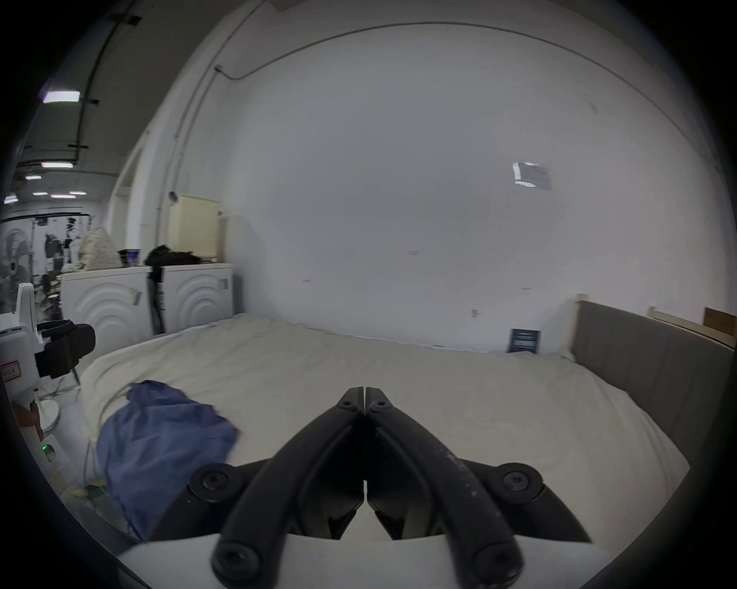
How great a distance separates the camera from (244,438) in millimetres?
346

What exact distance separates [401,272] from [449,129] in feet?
2.918

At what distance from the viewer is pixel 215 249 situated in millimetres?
1416

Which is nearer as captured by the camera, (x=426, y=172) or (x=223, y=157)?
(x=426, y=172)

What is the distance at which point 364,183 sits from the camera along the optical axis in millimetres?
1132

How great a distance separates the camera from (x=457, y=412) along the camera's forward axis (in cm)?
49.1

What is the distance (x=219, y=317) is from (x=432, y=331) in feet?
4.525

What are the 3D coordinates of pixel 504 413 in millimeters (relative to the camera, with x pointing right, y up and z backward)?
(368, -321, -460)

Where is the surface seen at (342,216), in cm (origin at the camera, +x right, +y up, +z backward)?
(-14.9, 45.2, -119.3)

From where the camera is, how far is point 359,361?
31.85 inches

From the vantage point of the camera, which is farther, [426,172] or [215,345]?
[426,172]

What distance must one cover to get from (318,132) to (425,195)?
865mm

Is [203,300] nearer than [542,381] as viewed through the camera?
No

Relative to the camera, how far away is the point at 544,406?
17.64 inches

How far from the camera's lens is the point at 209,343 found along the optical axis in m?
0.775

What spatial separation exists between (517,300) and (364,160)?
114.4cm

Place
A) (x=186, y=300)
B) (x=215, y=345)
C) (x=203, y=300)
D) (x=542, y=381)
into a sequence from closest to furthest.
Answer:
(x=542, y=381) < (x=215, y=345) < (x=186, y=300) < (x=203, y=300)

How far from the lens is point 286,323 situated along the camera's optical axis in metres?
1.203

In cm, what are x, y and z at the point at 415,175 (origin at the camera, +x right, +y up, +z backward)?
(24.9, 64.4, -104.6)

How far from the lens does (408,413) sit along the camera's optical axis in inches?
19.55

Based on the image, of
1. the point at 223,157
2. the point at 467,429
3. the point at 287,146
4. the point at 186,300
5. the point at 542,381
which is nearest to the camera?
the point at 467,429

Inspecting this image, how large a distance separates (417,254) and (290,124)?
4.514 feet

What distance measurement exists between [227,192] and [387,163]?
1.412m
